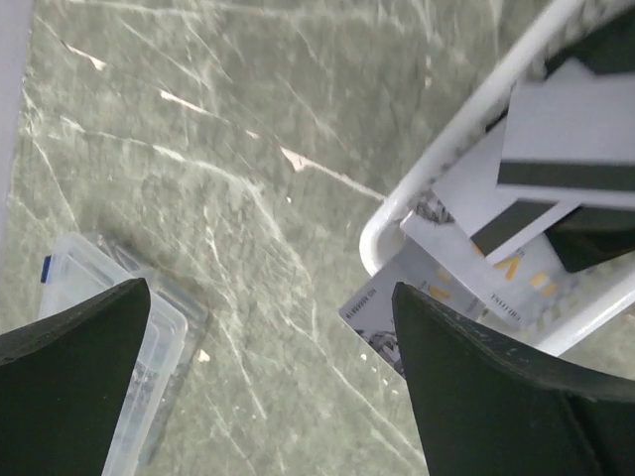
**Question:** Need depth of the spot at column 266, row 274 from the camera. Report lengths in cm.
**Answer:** It's roughly 30.6 centimetres from the lens.

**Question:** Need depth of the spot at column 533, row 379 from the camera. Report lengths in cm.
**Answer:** It's roughly 7.3 centimetres from the lens.

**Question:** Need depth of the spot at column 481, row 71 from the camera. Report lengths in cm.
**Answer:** It's roughly 23.2 centimetres from the lens.

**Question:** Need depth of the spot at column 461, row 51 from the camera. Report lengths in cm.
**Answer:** It's roughly 23.4 centimetres from the lens.

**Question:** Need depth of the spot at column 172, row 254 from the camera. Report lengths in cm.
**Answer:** It's roughly 33.8 centimetres from the lens.

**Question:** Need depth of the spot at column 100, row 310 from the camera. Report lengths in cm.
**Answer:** It's roughly 10.9 centimetres from the lens.

